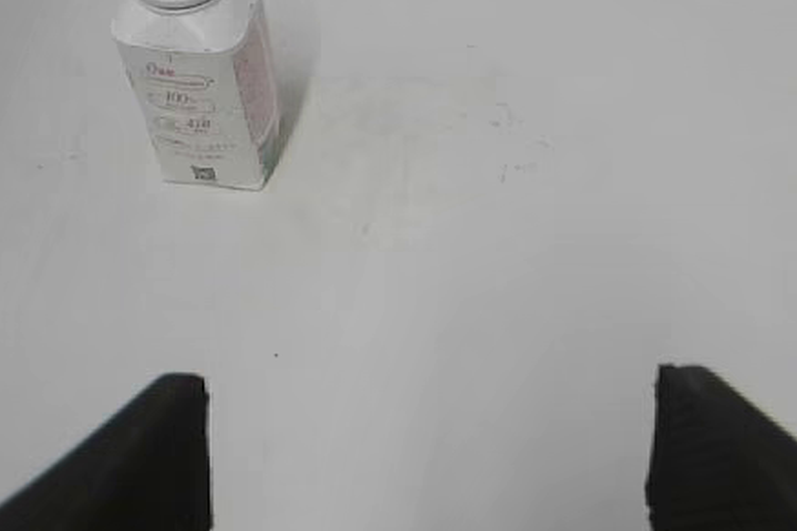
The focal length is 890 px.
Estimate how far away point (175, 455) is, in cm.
10.5
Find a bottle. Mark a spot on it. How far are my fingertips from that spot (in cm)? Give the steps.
Where the fingertips would meet: at (433, 435), depth: about 12.1 cm
Bottle: at (192, 39), depth: about 37.3 cm
Forward = object depth - fingertip depth = 37.3 - 12.1 = 25.2 cm
Right of the fingertips: about -10.2 cm
Down from the fingertips: about -11.2 cm
Straight-line distance = sqrt(forward^2 + right^2 + down^2) = sqrt(25.2^2 + (-10.2)^2 + (-11.2)^2) = 29.4 cm
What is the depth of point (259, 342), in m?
0.39
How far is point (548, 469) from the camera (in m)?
0.35
